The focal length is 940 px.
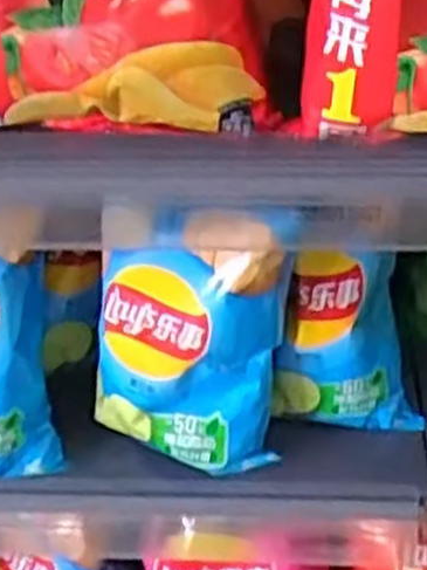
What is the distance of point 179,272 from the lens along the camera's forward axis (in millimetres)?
489

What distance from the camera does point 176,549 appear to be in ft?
1.903

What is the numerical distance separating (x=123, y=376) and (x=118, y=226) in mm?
85

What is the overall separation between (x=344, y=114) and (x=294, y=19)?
8.2 cm

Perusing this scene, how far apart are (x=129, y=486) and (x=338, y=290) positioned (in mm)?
170

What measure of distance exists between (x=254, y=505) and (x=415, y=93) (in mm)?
284

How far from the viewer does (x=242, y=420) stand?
52.9cm

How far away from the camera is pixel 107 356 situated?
526 millimetres

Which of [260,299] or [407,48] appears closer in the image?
[407,48]

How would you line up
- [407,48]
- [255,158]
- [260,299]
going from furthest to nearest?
[260,299] → [255,158] → [407,48]

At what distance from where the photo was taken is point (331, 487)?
55.2 cm

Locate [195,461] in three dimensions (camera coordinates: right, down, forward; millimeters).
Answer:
(-10, 99, 535)

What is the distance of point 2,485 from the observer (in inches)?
22.11

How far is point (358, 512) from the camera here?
55.4 cm

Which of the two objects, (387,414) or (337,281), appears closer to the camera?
(337,281)

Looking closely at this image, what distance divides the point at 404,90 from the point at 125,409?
0.254m

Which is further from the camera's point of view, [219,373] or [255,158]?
[219,373]

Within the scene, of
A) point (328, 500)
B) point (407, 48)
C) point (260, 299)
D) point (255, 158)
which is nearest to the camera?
point (407, 48)

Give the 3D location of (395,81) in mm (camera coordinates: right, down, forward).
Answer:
(73, -81, 368)

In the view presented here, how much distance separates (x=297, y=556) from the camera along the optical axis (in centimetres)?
56.4

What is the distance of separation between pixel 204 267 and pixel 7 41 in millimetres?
162

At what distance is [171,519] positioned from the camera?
0.573m

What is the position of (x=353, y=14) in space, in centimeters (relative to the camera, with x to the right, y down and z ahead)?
(5.4, -10.5, 35.6)
